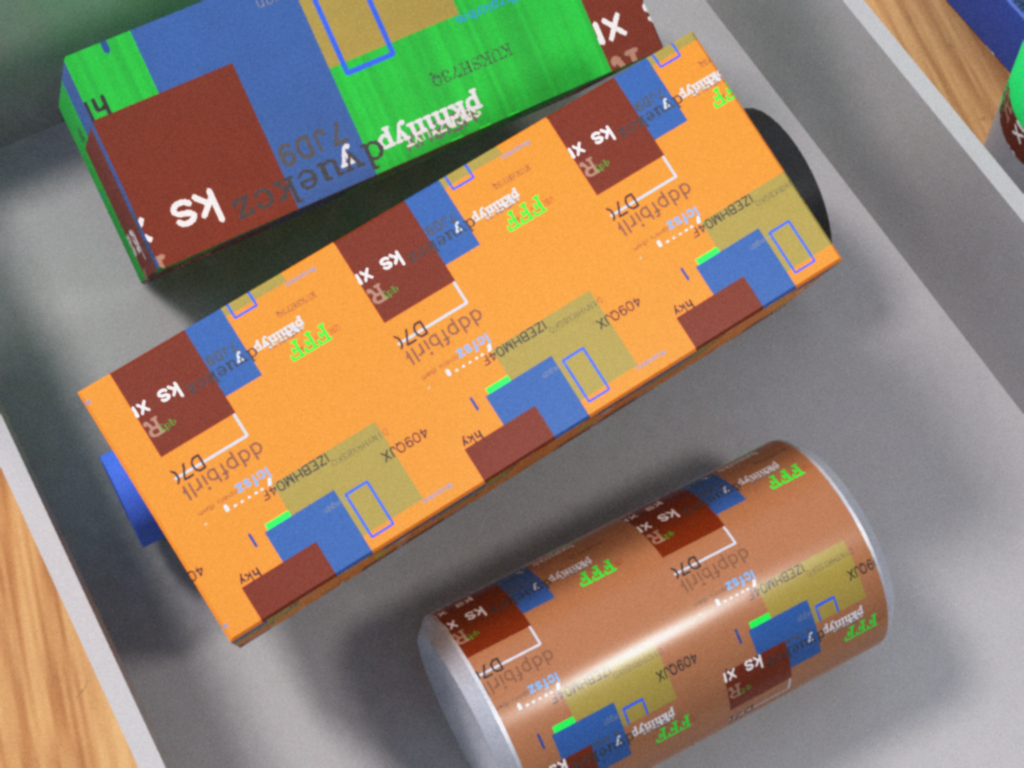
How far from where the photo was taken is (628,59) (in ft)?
1.844

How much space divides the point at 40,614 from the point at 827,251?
0.861 ft

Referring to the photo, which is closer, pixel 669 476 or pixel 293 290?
pixel 293 290

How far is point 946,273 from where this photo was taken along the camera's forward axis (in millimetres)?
597

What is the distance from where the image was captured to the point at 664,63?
48.7cm

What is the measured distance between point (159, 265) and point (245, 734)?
0.459 ft

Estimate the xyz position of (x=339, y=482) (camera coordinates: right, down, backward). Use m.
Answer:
(-0.043, 0.025, -0.460)

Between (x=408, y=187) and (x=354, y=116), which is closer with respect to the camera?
(x=354, y=116)

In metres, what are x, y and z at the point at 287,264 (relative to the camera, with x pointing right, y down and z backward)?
(-0.076, -0.040, -0.618)

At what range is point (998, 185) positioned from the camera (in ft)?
1.795

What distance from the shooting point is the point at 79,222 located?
0.626 m

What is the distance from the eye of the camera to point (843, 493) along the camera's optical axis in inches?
19.90

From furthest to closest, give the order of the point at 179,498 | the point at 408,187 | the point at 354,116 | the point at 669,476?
the point at 408,187 → the point at 669,476 → the point at 354,116 → the point at 179,498

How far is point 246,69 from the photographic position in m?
0.532

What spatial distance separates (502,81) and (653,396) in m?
0.115

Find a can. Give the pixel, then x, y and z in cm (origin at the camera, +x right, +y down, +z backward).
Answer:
(664, 620), at (4.1, 6.3, -48.8)

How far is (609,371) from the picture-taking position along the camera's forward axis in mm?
472

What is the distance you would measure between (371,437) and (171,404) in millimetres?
51
